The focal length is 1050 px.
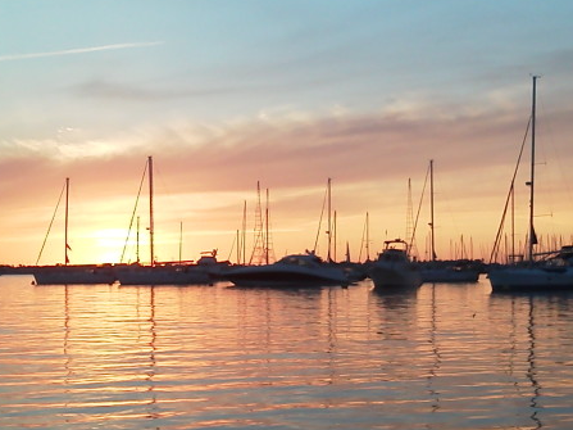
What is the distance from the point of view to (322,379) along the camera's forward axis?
24623 mm

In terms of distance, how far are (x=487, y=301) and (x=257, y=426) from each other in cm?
5708

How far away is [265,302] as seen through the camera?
243ft

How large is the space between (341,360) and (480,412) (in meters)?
11.1

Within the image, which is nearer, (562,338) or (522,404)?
(522,404)

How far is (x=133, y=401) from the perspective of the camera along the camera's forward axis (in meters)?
21.4

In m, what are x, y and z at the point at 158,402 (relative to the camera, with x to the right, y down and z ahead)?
(-2.57, 3.78, 21.06)

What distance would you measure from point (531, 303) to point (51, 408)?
169 ft

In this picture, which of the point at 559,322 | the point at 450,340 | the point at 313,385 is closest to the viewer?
the point at 313,385

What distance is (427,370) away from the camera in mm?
26163

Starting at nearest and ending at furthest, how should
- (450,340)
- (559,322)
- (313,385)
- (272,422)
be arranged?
1. (272,422)
2. (313,385)
3. (450,340)
4. (559,322)

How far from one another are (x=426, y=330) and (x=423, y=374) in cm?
1671

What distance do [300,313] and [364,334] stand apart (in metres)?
17.3

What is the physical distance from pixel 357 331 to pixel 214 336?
5707mm

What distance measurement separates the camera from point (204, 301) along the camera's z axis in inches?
3149

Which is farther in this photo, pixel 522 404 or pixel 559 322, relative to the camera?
pixel 559 322

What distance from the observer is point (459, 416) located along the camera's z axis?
18.1 m

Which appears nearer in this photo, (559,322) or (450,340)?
(450,340)

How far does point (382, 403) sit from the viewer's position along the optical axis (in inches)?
786

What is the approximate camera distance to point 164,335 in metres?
41.7

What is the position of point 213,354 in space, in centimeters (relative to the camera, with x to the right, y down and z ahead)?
(-224, 432, 3224)

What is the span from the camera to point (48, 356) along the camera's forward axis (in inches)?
1291

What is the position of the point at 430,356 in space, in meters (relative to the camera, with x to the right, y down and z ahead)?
(4.19, 4.12, 30.14)
